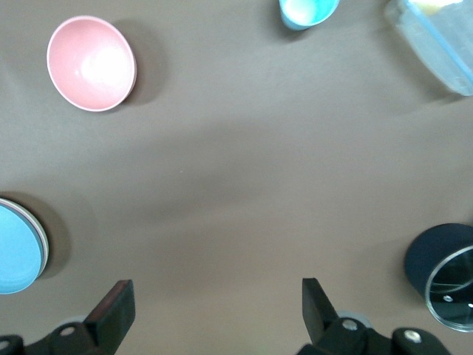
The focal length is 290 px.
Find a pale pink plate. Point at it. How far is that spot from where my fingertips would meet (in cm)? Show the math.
Where the fingertips would meet: pixel (219, 282), depth ≈ 16.4 cm
Pale pink plate: pixel (91, 59), depth ≈ 46.9 cm
Forward = object depth − fingertip depth = 46.9 − 16.4 = 30.5 cm
Right of the fingertips ≈ -23.2 cm
Down from the fingertips ≈ -25.7 cm
Straight-line distance = √(forward² + right² + down²) = √(30.5² + (-23.2)² + (-25.7)²) = 46.1 cm
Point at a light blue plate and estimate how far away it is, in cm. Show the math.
Pixel: (24, 242)
Edge pixels: (24, 208), (24, 288)
Apparent size = 288 − 208 = 80 px
Actual size ≈ 16.3 cm
Distance from the camera = focal length × actual size / apparent size = 290 × 16.3 / 80 = 59.1 cm
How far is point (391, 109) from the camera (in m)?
0.48
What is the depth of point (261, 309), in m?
0.61
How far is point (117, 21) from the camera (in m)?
0.46
